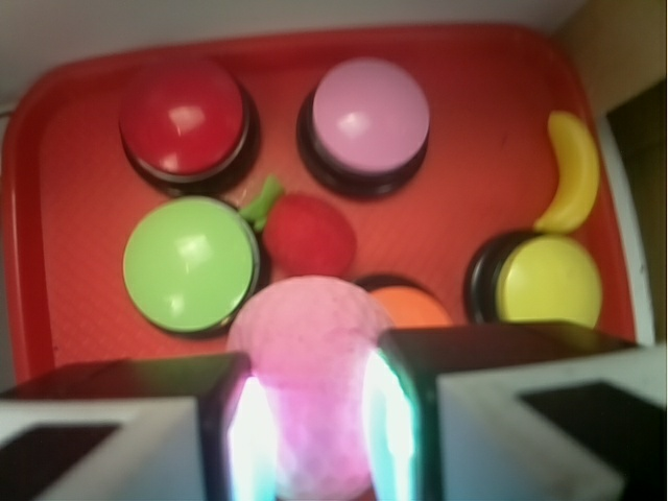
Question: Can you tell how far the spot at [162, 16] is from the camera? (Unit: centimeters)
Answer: 19.5 centimeters

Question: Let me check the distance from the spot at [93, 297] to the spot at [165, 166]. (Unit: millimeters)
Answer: 96 millimeters

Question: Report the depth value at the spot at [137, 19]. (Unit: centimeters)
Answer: 19.4 centimeters

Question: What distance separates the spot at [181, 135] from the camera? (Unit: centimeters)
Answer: 19.6 centimeters

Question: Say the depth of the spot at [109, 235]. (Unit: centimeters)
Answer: 21.5 centimeters

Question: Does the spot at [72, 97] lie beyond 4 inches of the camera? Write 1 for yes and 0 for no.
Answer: 1

